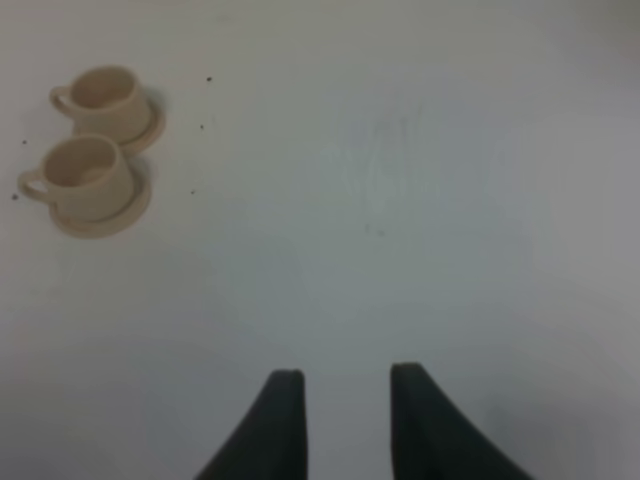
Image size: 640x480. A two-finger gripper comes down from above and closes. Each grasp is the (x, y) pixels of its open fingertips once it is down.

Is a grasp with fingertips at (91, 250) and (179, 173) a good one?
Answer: No

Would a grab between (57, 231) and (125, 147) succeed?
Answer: Yes

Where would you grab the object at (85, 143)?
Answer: [[37, 207], [143, 166]]

